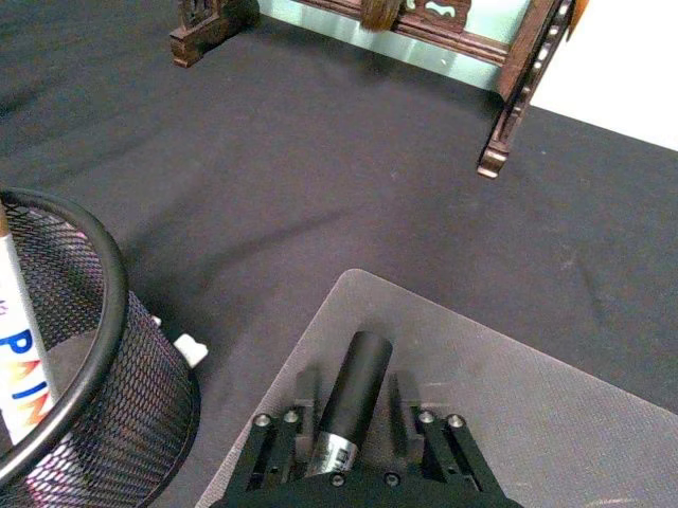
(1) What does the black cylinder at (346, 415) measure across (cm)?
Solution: 1.8 cm
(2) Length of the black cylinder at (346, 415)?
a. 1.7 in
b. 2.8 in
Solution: a. 1.7 in
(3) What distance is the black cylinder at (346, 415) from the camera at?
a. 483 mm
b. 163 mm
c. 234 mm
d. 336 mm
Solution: b. 163 mm
